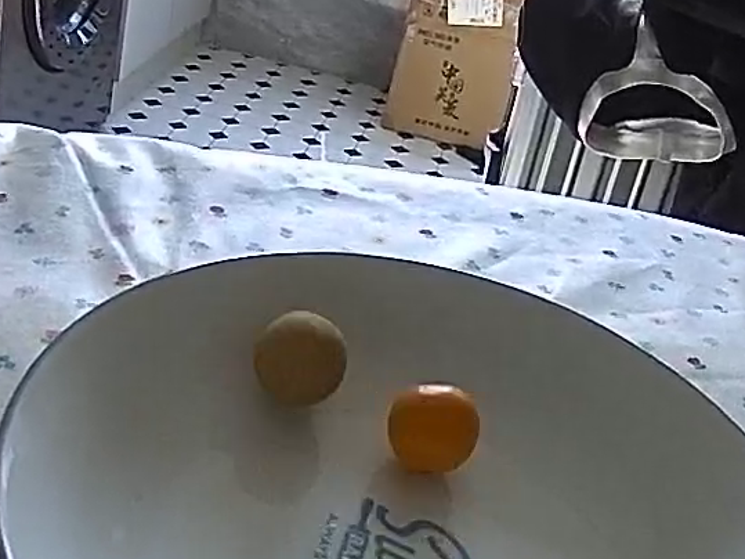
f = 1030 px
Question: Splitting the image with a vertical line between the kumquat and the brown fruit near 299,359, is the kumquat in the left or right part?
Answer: right

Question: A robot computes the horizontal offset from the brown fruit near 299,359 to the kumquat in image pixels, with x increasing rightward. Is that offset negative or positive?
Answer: positive

